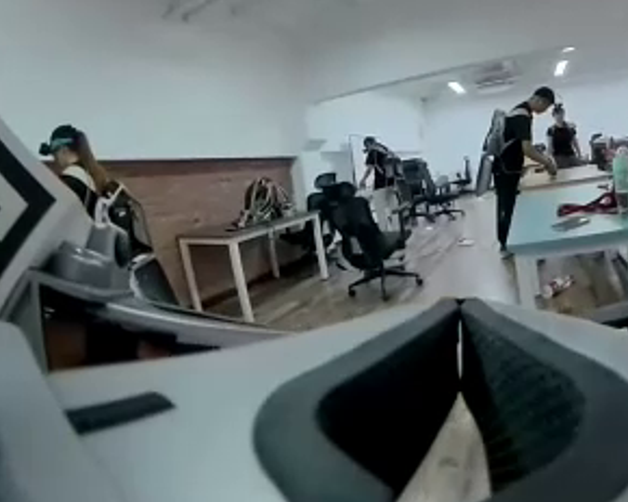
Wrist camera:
Which is closer to where the photo was taken from, the spot at pixel column 427, row 254 or the spot at pixel column 514, row 27?
Options: the spot at pixel column 427, row 254 | the spot at pixel column 514, row 27
the spot at pixel column 514, row 27
Which is farther away in this picture, the spot at pixel column 252, row 72 or the spot at pixel column 304, row 316?
Options: the spot at pixel column 304, row 316 | the spot at pixel column 252, row 72
the spot at pixel column 252, row 72
In this picture, how far from the camera is the spot at pixel column 211, row 16?
Options: 5.35 metres | 3.17 metres
3.17 metres
Which of the two, the spot at pixel column 195, row 107 or the spot at pixel column 349, row 161, is further from the camera?
Options: the spot at pixel column 349, row 161 | the spot at pixel column 195, row 107
the spot at pixel column 349, row 161
Between the spot at pixel column 514, row 27 and the spot at pixel column 195, row 107, what's the distance?
Options: 17.34 metres | 10.15 metres | 3.48 metres | 5.94 metres
3.48 metres
